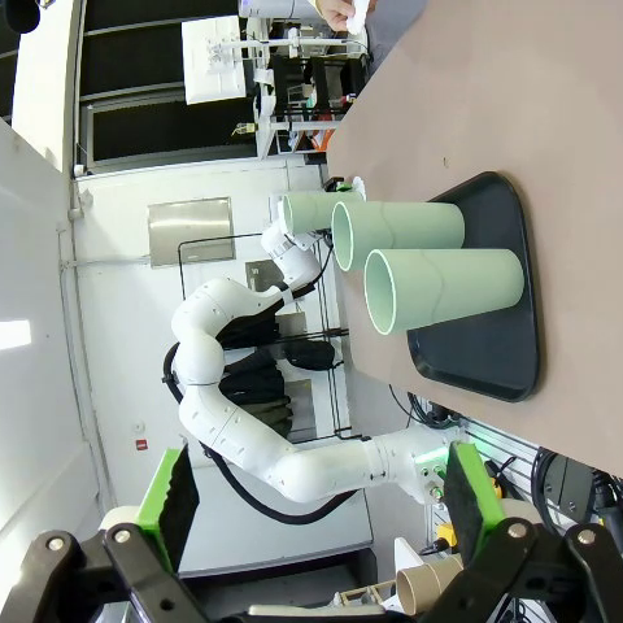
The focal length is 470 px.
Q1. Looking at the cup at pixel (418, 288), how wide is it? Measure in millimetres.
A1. 72 mm

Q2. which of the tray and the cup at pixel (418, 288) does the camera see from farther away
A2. The tray

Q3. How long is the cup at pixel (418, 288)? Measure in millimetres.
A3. 172 mm

